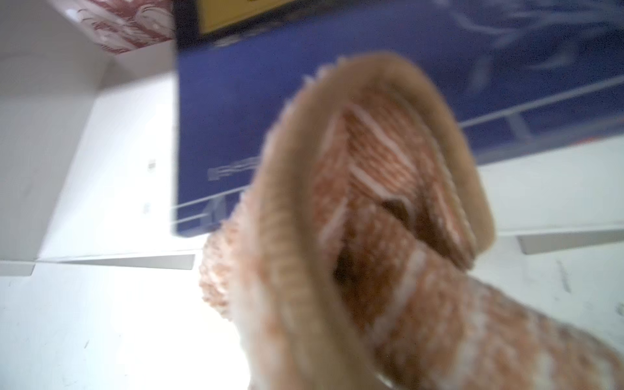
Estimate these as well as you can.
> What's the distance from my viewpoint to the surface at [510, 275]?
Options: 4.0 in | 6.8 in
6.8 in
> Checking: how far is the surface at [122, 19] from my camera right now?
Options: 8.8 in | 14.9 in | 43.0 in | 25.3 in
14.9 in
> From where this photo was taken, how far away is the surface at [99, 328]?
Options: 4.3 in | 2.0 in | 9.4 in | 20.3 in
9.4 in
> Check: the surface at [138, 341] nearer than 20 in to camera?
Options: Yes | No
Yes
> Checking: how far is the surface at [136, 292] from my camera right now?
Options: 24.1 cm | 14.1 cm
24.1 cm
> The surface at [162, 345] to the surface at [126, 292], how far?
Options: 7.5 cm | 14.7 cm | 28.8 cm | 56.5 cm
7.5 cm
